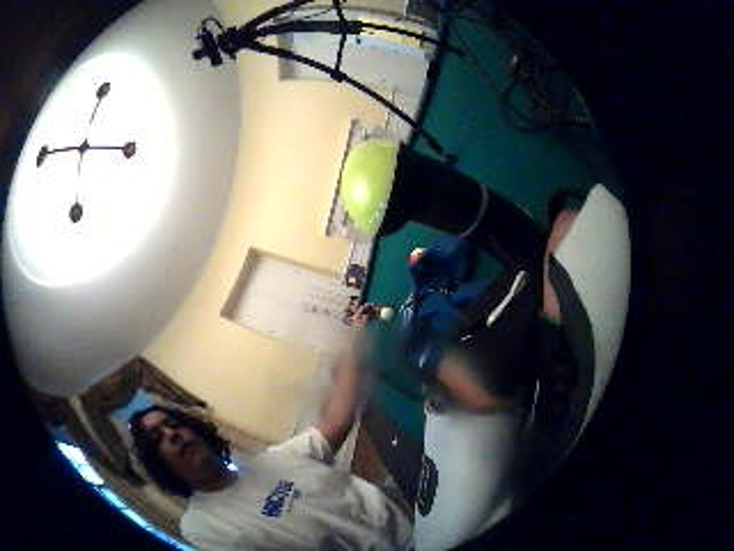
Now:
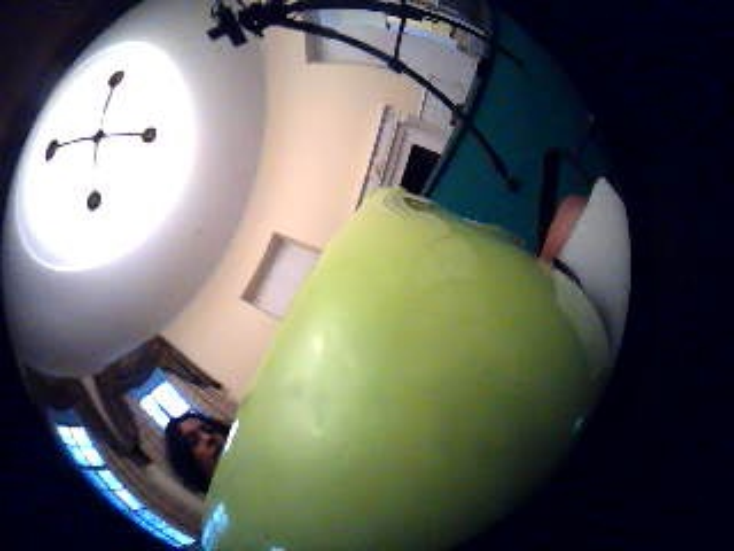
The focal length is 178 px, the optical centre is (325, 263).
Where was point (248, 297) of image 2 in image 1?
[229, 314]
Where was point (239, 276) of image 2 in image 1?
[218, 293]
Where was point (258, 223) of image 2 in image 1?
[234, 240]
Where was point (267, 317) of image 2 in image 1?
[250, 335]
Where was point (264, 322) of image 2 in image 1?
[248, 339]
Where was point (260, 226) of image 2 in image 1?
[236, 242]
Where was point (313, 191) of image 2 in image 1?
[287, 206]
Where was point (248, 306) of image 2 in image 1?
[230, 323]
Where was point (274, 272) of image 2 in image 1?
[253, 287]
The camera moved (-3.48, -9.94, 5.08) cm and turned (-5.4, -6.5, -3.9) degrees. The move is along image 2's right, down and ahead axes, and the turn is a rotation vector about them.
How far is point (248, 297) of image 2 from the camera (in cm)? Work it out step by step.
In image 1: (229, 314)
Lens distortion: too large to triangulate
Estimated depth ≈ 297.1 cm
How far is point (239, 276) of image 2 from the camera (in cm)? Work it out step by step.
In image 1: (218, 293)
Lens distortion: too large to triangulate
Estimated depth ≈ 314.3 cm
